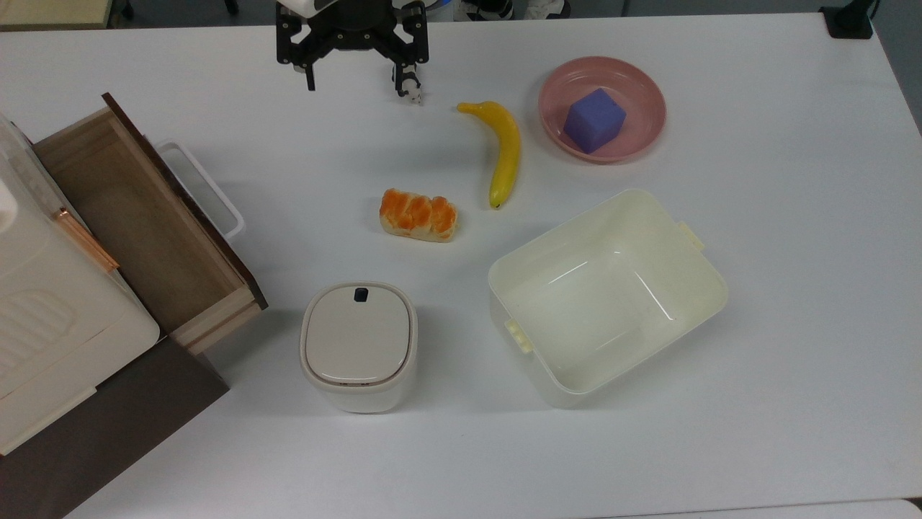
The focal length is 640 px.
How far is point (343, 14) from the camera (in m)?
0.558
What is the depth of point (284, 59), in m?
0.633
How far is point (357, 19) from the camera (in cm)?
56.4
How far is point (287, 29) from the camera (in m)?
0.599
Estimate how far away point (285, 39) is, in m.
0.609
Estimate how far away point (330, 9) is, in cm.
55.7
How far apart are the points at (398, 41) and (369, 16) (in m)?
0.092
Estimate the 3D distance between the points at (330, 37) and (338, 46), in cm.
2.2
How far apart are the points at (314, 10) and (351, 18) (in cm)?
6.6
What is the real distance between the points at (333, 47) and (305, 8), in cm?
13.0
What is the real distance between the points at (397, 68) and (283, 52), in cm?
11.4
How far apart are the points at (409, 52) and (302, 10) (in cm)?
18.0
